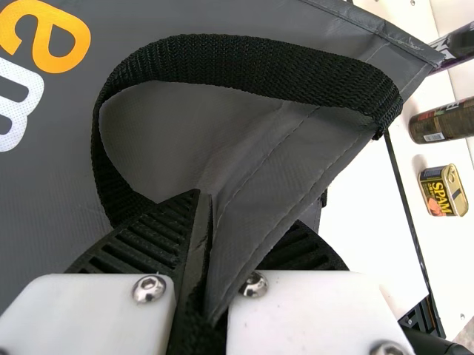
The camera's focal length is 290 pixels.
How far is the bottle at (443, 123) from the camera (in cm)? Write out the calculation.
Real size ≈ 6.1 cm
Edge pixels: (439, 107), (448, 140)
Size in the image = √((448 - 439)² + (140 - 107)²) = 34 px
Distance from the camera = focal length · real size / size in the image = 290 · 6.1 / 34 = 52.0 cm
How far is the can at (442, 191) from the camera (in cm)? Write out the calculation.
Real size ≈ 9.3 cm
Edge pixels: (435, 167), (450, 215)
Size in the image = √((450 - 435)² + (215 - 167)²) = 50 px
Distance from the camera = focal length · real size / size in the image = 290 · 9.3 / 50 = 53.9 cm
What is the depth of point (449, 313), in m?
0.57
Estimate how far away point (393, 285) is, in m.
0.49
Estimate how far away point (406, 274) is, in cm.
50.8
